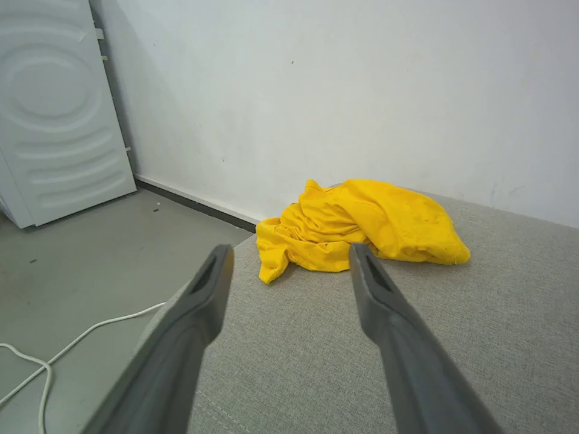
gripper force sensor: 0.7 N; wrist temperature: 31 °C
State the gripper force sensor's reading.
The gripper force sensor reads 0.7 N.
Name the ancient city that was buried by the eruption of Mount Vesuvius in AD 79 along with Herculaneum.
Pompeii was buried along with Herculaneum in AD 79.
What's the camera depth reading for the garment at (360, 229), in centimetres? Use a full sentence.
Along the camera's viewing axis, the garment at (360, 229) is 33.4 centimeters out.
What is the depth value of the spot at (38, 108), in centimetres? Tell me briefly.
The spot at (38, 108) is at a depth of 114.3 centimeters.
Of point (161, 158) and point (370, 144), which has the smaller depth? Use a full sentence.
Of the two, point (161, 158) and point (370, 144), the one nearest the camera is point (370, 144).
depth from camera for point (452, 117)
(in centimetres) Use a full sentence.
From the look of it, point (452, 117) is 60.4 centimeters from the camera.
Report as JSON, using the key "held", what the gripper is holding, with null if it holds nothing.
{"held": null}
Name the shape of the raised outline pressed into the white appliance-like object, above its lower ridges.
rounded, roughly oval
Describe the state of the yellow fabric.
crumpled in a heap
